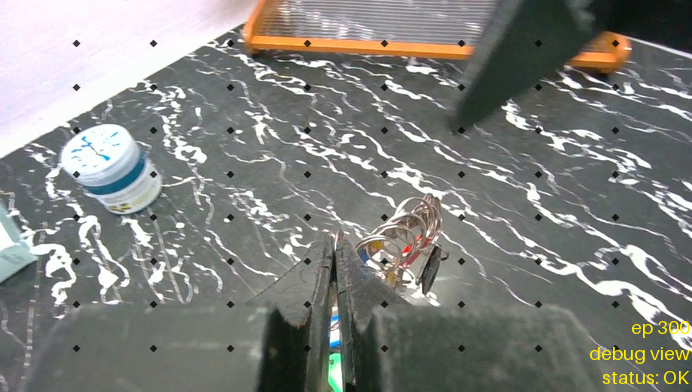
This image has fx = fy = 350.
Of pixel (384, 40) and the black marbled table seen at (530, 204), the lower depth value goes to the black marbled table seen at (530, 204).
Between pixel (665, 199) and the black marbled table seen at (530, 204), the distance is 131 mm.
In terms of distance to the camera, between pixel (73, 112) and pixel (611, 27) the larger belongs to pixel (73, 112).
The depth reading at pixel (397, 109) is 436 mm.
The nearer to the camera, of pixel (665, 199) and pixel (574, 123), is pixel (665, 199).
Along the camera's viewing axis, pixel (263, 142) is 417 mm out.
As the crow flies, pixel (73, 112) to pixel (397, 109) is 431 mm.
